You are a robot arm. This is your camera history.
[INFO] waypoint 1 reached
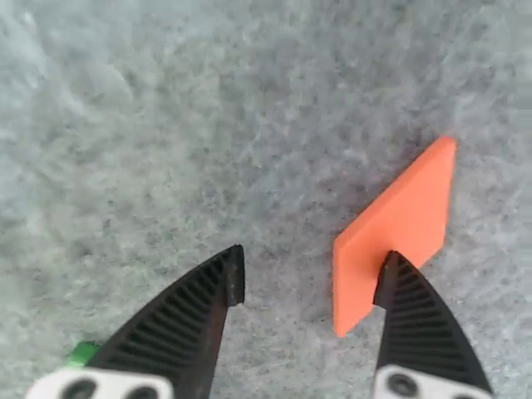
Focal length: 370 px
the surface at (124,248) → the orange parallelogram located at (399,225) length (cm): 9.3
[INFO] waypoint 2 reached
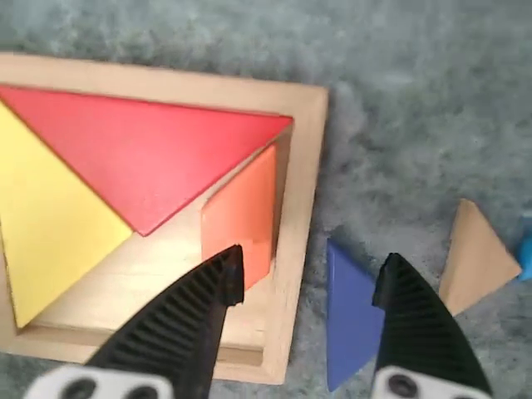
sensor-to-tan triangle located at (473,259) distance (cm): 13.7
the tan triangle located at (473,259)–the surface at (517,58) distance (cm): 7.0
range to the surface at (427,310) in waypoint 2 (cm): 9.6
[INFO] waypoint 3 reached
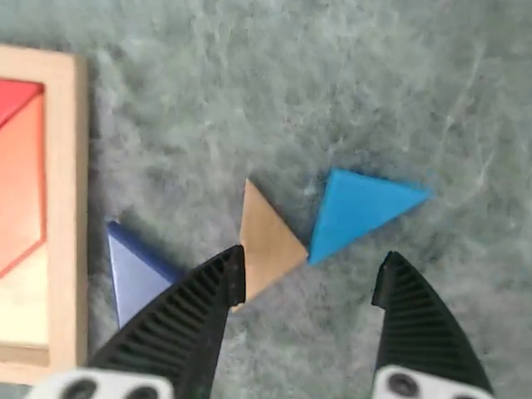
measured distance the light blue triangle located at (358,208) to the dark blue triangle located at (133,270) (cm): 8.2
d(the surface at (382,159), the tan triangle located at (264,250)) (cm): 5.3
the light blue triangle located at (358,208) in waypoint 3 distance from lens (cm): 12.9
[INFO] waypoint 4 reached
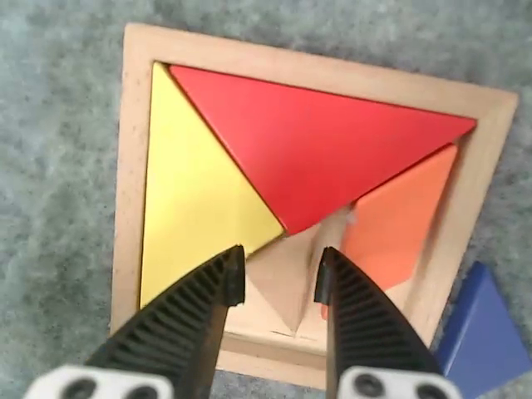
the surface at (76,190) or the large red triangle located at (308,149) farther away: surface at (76,190)
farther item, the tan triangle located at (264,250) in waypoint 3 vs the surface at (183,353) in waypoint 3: tan triangle located at (264,250) in waypoint 3
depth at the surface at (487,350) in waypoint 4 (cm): 14.4
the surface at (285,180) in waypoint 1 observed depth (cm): 12.3
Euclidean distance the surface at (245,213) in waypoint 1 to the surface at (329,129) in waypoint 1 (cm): 3.9
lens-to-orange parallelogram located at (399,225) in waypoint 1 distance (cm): 12.2
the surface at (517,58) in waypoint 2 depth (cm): 12.2
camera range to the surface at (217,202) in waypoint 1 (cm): 12.5
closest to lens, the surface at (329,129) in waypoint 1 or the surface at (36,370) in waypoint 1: surface at (329,129) in waypoint 1
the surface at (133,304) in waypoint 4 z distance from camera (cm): 14.9
